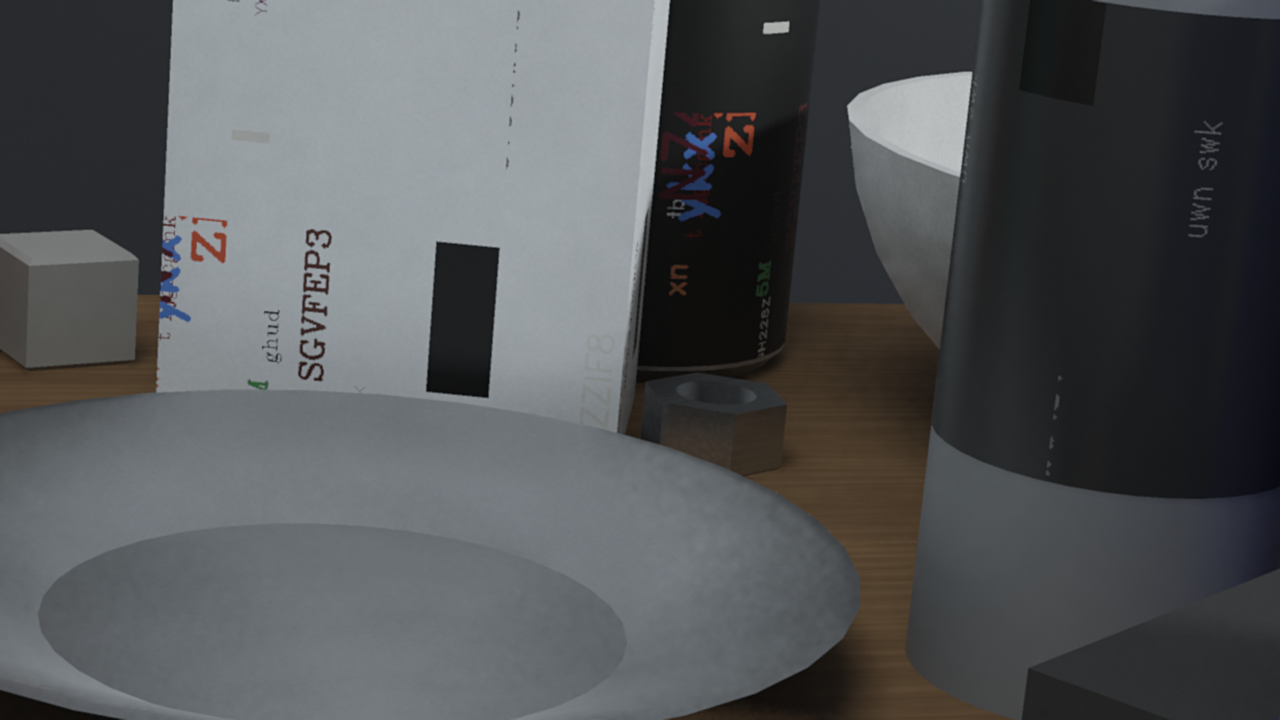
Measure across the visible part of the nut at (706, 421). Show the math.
Physical size ≈ 2.9 cm
Endpoints: (643, 411), (783, 434)
Size in the image = √((783 - 643)² + (434 - 411)²) = 142 px
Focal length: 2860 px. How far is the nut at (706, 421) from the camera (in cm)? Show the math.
Distance from the camera = focal length · physical size / size in the image = 2860 · 2.9 / 142 = 58.4 cm
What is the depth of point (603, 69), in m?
0.54
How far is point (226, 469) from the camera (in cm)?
51.3
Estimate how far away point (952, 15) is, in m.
1.00
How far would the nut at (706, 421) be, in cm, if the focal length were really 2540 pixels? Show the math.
Distance from the camera = focal length · physical size / size in the image = 2540 · 2.9 / 142 = 51.9 cm
